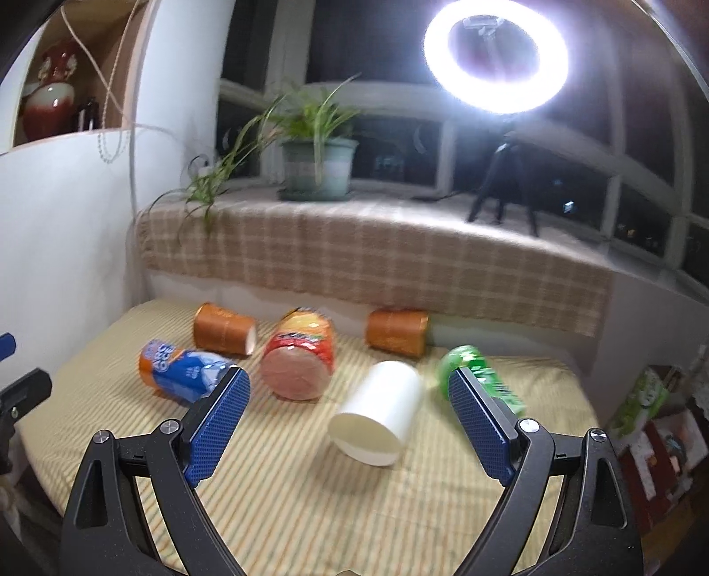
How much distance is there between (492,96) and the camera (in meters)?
0.311

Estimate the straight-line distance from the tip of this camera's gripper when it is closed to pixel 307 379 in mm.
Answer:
170

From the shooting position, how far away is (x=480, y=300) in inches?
14.37

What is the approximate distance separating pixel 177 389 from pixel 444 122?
1.122m

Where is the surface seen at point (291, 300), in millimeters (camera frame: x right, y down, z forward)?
(-94, 10, 438)

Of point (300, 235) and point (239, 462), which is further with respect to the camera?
point (300, 235)

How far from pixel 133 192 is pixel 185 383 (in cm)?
46.7

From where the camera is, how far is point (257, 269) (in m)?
0.425

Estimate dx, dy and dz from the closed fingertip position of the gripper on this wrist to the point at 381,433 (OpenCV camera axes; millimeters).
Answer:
(25, 78, 73)

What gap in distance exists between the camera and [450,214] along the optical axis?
0.431m

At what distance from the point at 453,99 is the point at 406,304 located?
0.913m

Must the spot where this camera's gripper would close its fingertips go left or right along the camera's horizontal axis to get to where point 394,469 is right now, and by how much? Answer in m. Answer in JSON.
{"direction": "right", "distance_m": 0.042}

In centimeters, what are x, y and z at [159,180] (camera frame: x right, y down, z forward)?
(-44.5, -26.7, 48.4)

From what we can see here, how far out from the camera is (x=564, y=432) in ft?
0.754

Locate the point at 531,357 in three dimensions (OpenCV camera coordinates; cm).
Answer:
(30.3, 10.5, 37.2)

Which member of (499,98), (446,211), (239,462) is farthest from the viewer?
(446,211)

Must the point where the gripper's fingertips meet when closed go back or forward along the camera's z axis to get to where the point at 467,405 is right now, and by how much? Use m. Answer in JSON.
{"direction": "back", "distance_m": 0.041}

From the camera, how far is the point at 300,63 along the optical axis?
2.709 ft

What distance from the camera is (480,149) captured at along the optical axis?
0.874 m

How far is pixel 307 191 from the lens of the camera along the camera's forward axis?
452 millimetres

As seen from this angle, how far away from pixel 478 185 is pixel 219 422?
1.133 metres

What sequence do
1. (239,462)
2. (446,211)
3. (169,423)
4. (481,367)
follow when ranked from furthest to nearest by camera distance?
(446,211) > (481,367) > (239,462) > (169,423)

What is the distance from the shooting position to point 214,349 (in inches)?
13.46

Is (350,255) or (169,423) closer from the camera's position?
(169,423)

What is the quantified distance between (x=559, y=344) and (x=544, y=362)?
53 millimetres

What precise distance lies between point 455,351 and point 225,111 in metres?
0.937

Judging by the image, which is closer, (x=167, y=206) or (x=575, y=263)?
(x=575, y=263)
